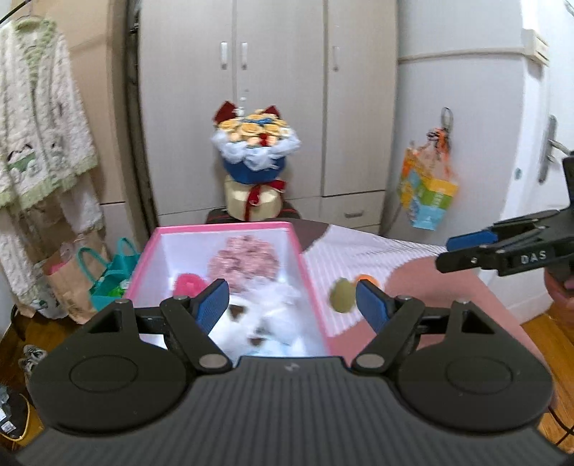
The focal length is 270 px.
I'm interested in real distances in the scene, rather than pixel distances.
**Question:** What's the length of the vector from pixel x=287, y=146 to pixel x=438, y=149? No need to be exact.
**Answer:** 0.53 metres

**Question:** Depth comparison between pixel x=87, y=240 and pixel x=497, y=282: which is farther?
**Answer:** pixel x=87, y=240

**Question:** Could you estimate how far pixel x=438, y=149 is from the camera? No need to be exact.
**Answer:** 0.81 metres

